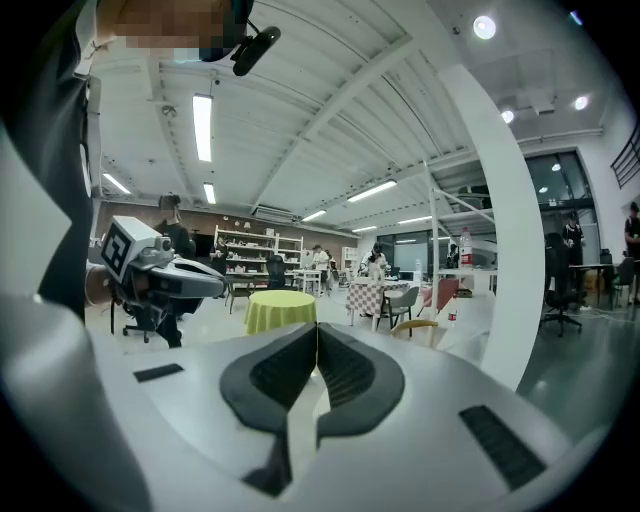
3D dist the spot at pixel [207, 141] to the yellow-green table @ [281, 307] (meters):
2.14
the yellow-green table @ [281, 307] range from camera (meters):
1.09
camera-to-spot at pixel [195, 176] distance (meters):
2.71
d(the spot at pixel [270, 314], the spot at pixel [300, 301]) (meters):
0.31
measured distance the spot at pixel [195, 176] to the spot at pixel [305, 274] (meters):
3.80
the spot at pixel [207, 141] observed depth (meters):
1.38
sensor-to-spot at pixel [240, 204] distance (meters):
4.33
distance camera to the spot at pixel [270, 314] (meters):
1.06
